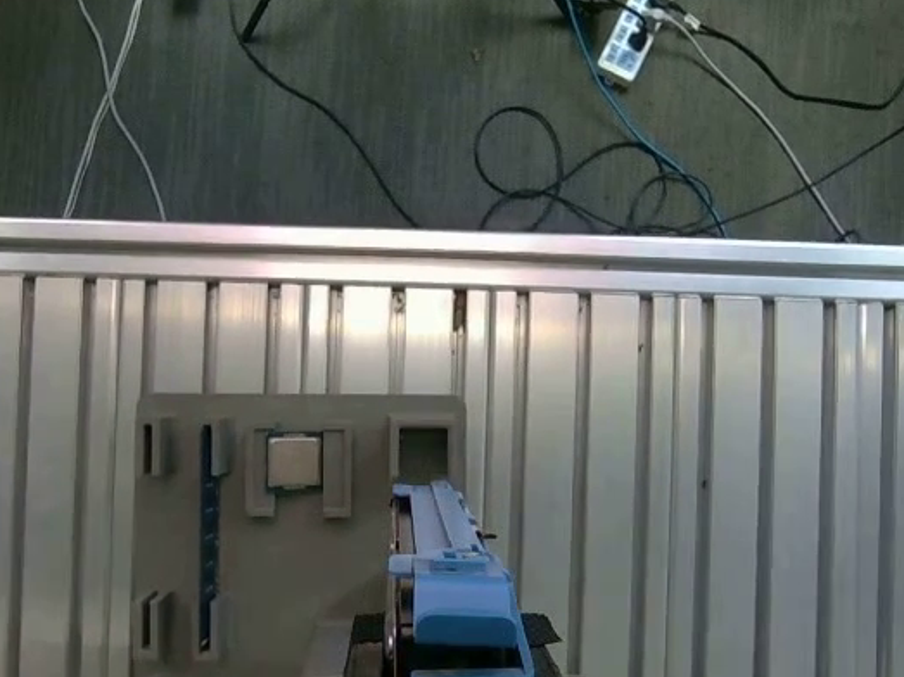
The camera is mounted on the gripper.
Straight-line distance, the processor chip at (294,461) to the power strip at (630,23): 1.222 m.
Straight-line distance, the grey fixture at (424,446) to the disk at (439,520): 0.227 m.
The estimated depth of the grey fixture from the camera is 0.419 m.
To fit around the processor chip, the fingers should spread 0.032 m.
